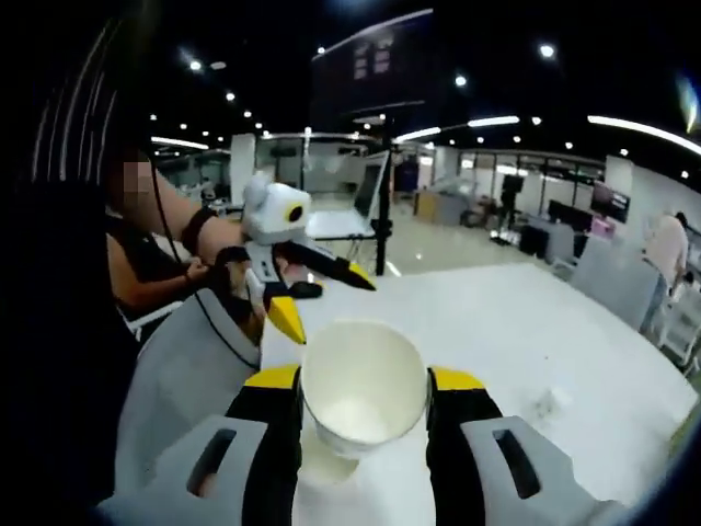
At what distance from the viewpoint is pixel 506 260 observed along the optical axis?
334.3 cm

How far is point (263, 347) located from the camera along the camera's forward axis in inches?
16.33

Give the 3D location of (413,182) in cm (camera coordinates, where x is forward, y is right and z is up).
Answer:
(563.6, 136.7, 217.3)

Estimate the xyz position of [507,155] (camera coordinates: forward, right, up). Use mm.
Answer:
(4646, 3823, 2899)

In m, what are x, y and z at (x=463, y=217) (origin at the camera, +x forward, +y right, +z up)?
(5.042, 2.444, 1.158)

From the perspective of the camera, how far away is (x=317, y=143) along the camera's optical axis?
5.571 m

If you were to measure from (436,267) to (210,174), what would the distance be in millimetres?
6051

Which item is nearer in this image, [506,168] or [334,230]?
[334,230]

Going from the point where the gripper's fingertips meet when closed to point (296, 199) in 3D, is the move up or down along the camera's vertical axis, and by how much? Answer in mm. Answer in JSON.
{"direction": "up", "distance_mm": 134}

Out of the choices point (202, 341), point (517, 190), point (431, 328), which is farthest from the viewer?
point (517, 190)

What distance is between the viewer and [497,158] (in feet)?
16.033

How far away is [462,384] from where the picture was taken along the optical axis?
8.5 cm

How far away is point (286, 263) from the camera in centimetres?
31.3

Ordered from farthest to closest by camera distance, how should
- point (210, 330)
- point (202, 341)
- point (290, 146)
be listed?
point (290, 146), point (210, 330), point (202, 341)

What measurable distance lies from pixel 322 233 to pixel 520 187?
449.8cm

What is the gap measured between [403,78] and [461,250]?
11.697ft

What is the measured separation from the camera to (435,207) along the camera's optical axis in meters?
4.832

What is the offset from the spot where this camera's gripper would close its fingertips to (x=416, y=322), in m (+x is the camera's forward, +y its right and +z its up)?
(0.397, 0.121, -0.077)

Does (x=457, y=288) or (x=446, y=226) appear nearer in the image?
(x=457, y=288)

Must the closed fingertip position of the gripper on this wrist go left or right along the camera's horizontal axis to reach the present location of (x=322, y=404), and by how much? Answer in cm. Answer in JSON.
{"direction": "left", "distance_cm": 2.8}

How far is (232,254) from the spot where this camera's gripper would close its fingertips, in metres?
0.212

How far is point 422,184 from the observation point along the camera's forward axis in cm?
558.6

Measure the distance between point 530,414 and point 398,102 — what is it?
770 mm

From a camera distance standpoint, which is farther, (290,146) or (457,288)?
(290,146)

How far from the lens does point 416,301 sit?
61.6cm

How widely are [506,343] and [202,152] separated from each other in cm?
704.3

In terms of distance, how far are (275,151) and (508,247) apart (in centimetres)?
622.0
